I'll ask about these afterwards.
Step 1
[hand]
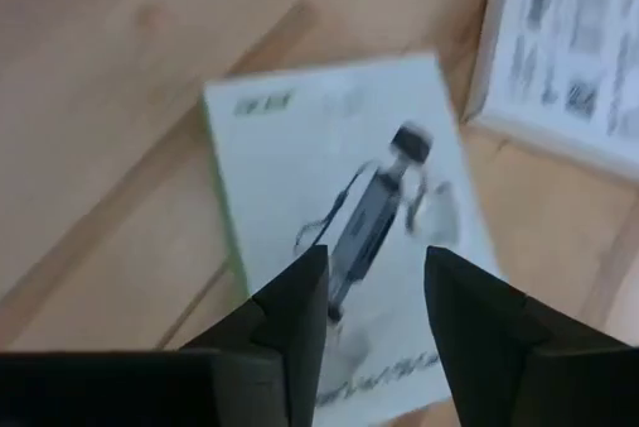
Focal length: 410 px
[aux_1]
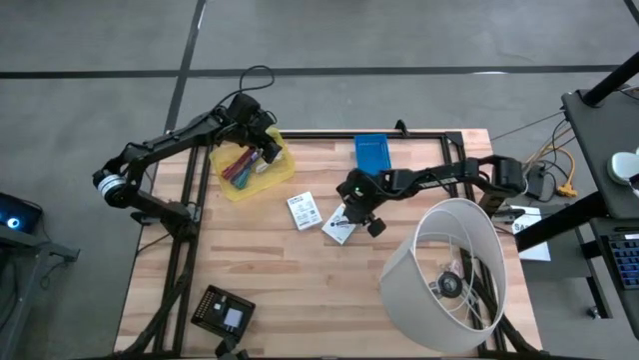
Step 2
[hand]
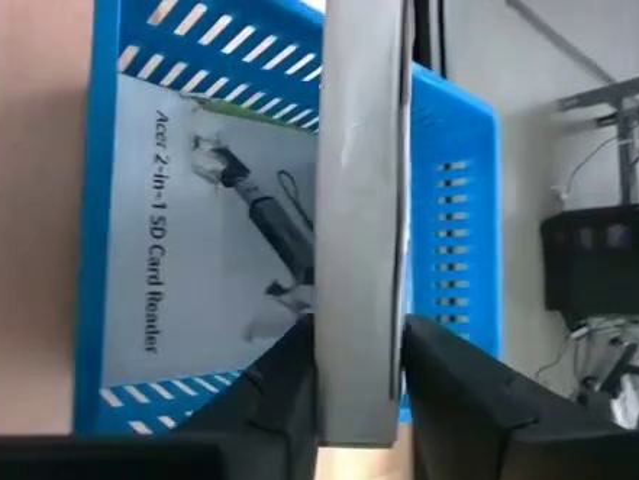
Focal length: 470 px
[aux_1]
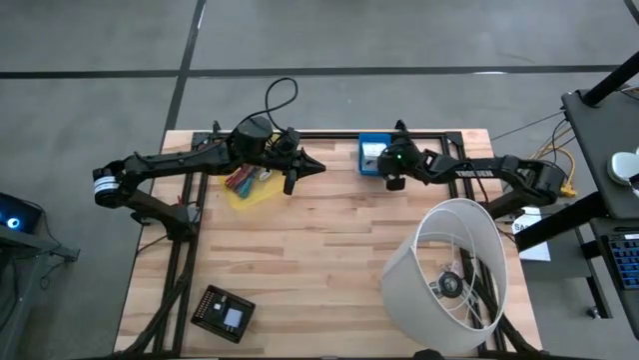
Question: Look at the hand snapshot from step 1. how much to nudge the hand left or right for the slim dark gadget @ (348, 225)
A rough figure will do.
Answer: Left by 1 cm

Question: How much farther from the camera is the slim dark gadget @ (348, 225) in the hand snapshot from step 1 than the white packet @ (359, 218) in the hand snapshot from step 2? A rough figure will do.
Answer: 5 cm

